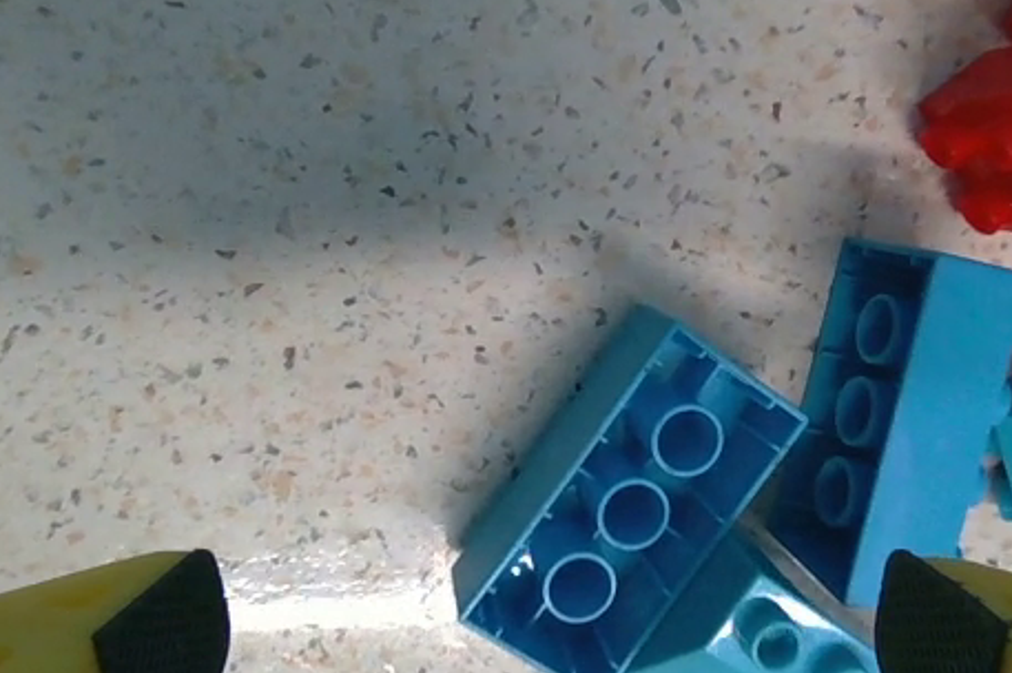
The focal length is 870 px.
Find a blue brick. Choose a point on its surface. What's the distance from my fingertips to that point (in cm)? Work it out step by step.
Where the fingertips would meet: pixel (551, 598), depth ~ 9.3 cm
Blue brick: pixel (632, 488), depth ~ 15.7 cm
Forward = object depth - fingertip depth = 15.7 - 9.3 = 6.4 cm
Right of the fingertips ~ 1.5 cm
Down from the fingertips ~ 0.3 cm
Total distance = sqrt(forward**2 + right**2 + down**2) = sqrt(6.4**2 + 1.5**2 + 0.3**2) = 6.6 cm
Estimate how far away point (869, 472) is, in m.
0.16
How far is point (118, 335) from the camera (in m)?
0.15
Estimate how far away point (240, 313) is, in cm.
15.6
